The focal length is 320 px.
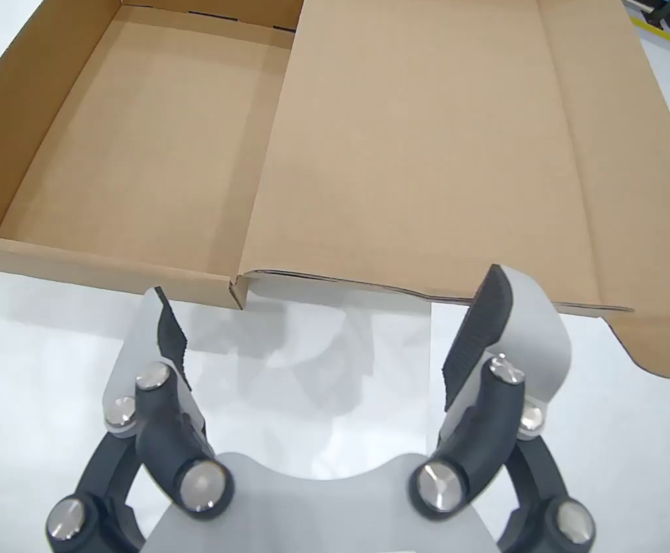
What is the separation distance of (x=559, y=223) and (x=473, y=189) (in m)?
0.06

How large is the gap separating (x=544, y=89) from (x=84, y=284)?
35.8cm

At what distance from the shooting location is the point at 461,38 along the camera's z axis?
0.23 metres

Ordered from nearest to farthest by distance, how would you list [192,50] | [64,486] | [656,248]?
[656,248] < [64,486] < [192,50]

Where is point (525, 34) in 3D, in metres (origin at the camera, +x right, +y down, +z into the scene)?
(0.151, -0.191, 0.225)

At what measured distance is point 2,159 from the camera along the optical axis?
21.0cm

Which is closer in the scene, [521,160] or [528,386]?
[528,386]

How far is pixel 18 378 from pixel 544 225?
351mm

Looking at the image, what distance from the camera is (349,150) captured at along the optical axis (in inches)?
7.72

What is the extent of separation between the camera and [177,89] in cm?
26.7

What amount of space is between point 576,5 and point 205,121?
0.33 metres

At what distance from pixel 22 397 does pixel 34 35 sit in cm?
26.2

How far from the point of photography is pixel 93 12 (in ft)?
0.82

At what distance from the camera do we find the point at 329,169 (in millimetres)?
191

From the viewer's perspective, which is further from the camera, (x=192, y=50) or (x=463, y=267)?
(x=192, y=50)

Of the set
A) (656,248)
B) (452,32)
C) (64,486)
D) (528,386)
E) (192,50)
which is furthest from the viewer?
(192,50)

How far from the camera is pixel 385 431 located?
213 millimetres

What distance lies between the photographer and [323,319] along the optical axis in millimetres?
227

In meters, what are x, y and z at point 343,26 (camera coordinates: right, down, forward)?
(0.006, -0.198, 0.231)

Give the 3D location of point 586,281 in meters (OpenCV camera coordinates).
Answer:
(0.145, 0.004, 0.178)

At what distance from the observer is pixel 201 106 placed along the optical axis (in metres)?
0.26

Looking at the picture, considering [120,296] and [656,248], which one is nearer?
[656,248]

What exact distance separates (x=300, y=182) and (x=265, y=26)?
0.766ft
